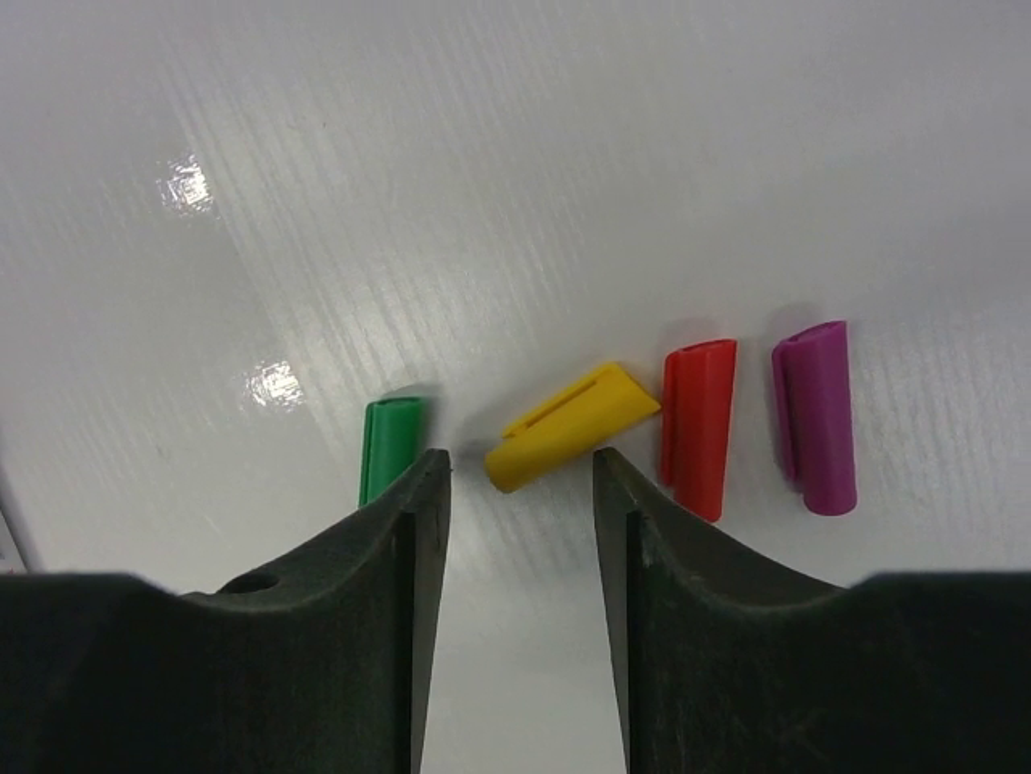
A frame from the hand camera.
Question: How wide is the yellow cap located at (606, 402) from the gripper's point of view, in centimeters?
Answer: It measures about 1.5 cm.

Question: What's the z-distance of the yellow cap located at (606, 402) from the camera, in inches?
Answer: I'd say 5.6 in.

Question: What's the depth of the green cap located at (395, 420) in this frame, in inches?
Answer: The camera is 5.8 in from the green cap located at (395, 420).

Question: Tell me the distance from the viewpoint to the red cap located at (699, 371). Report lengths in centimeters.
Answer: I'd say 13.3 cm.

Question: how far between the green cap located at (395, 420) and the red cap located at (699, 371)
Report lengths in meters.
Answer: Roughly 0.069 m in a straight line.

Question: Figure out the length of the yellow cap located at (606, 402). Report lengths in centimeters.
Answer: around 4.1 cm

